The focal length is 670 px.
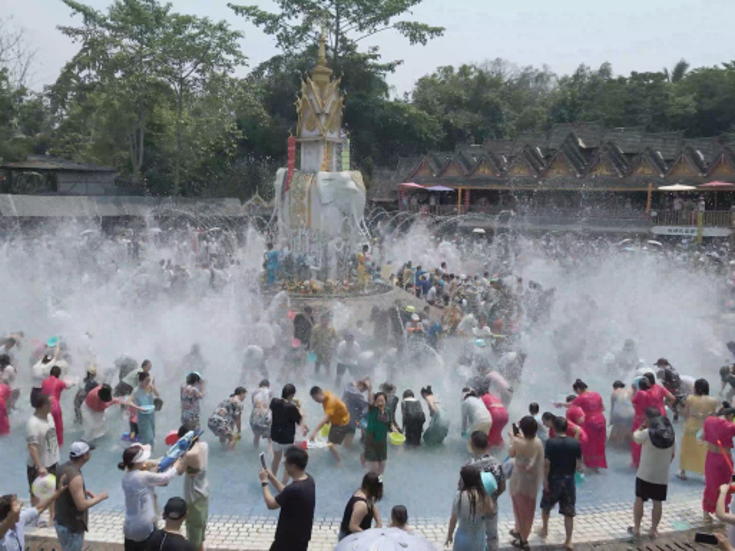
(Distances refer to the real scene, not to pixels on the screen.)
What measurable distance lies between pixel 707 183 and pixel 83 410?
110 feet

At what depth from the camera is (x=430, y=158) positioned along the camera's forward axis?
45816 mm

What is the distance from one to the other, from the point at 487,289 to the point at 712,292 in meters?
7.91

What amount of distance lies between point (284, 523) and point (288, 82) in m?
46.7

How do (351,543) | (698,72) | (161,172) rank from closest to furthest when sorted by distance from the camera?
(351,543), (161,172), (698,72)

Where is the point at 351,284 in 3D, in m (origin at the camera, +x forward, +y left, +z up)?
(18.84, 0.45, -0.24)

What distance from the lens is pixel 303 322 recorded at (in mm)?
13200

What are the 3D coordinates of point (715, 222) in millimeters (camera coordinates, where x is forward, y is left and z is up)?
(33860, -16897, 2582)

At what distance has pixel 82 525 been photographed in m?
5.38

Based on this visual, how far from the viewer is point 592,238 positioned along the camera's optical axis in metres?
35.6

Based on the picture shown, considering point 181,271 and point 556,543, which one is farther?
point 181,271

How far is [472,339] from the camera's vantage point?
13894 mm

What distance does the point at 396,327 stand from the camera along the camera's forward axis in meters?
14.7

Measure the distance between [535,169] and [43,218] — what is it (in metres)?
27.7

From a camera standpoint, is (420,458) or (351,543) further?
(420,458)

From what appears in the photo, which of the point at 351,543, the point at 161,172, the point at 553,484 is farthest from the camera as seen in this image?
the point at 161,172

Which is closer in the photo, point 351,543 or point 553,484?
point 351,543

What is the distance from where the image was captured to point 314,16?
45.5 m

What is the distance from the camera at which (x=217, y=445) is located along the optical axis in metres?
9.33

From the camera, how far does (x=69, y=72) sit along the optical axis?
44.2 metres

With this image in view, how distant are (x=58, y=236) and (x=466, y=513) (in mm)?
27864

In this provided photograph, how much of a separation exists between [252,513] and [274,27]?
43522 millimetres

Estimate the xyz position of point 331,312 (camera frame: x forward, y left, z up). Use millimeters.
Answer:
(16884, 913, -941)
